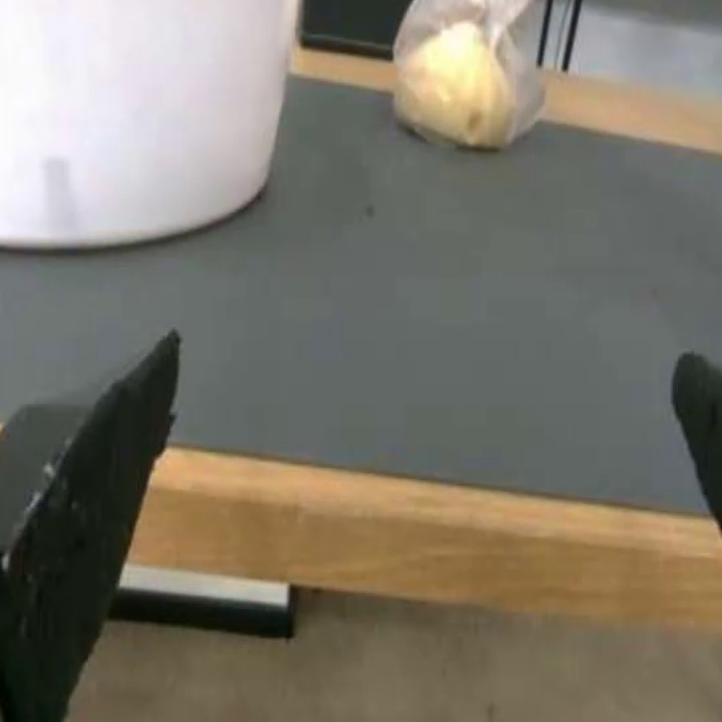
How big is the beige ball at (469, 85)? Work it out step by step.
True size ≈ 7.5 cm
Edge pixels: (396, 85), (509, 85)
Apparent size = 509 − 396 = 113 px
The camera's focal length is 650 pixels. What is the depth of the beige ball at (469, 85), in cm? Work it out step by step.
Depth = focal length × true size ÷ apparent size = 650 × 7.5 ÷ 113 = 43.1 cm
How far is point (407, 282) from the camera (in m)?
0.286
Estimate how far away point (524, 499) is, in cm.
20.1
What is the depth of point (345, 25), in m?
0.622
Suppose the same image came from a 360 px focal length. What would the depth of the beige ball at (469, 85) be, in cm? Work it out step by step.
Depth = focal length × true size ÷ apparent size = 360 × 7.5 ÷ 113 = 23.9 cm
